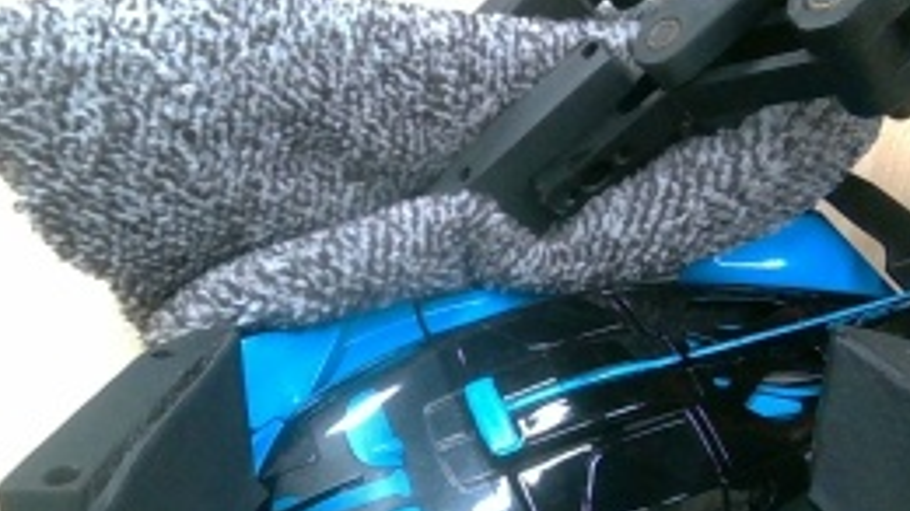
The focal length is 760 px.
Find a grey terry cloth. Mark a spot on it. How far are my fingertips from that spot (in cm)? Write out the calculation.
Where the fingertips would meet: at (523, 376), depth ≈ 11.4 cm
Grey terry cloth: at (215, 124), depth ≈ 10.6 cm
Ahead = object depth - fingertip depth = 10.6 - 11.4 = -0.8 cm
Right of the fingertips ≈ -4.4 cm
Down from the fingertips ≈ -3.6 cm
Total distance = √(ahead² + right² + down²) = √((-0.8)² + (-4.4)² + (-3.6)²) = 5.7 cm
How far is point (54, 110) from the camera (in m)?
0.101
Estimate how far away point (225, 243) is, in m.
0.112
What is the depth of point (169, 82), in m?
0.104
